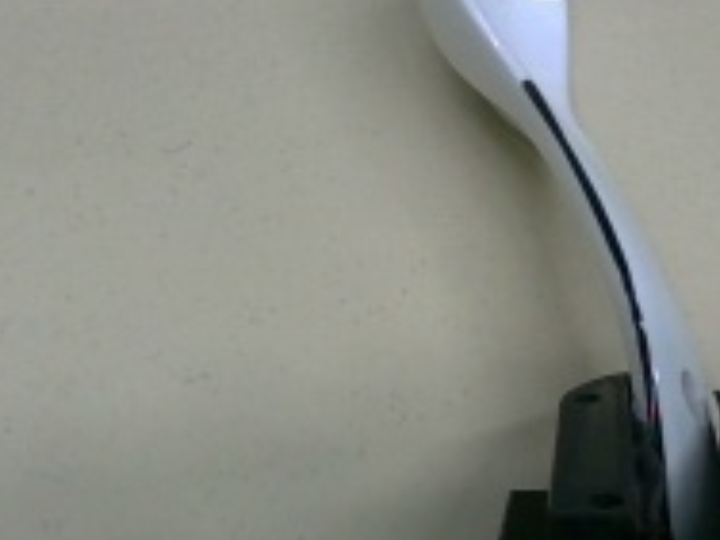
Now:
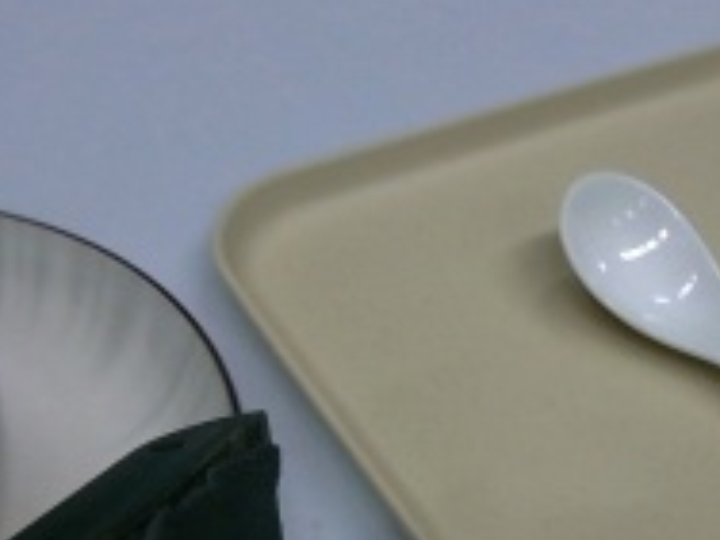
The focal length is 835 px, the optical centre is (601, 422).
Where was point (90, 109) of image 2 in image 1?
out of view
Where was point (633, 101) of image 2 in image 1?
out of view
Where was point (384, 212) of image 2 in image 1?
out of view
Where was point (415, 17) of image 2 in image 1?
out of view
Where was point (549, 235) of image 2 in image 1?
out of view
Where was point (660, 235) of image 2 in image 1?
out of view
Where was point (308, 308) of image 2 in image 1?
out of view
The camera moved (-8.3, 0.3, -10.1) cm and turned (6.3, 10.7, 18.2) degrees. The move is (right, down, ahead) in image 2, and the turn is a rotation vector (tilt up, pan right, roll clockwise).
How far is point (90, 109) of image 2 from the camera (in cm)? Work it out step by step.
Match in image 1: out of view, so can't triangulate
Depth by eye: about 26.4 cm
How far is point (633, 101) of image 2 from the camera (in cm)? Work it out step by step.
Match in image 1: out of view, so can't triangulate
Depth by eye: about 30.8 cm
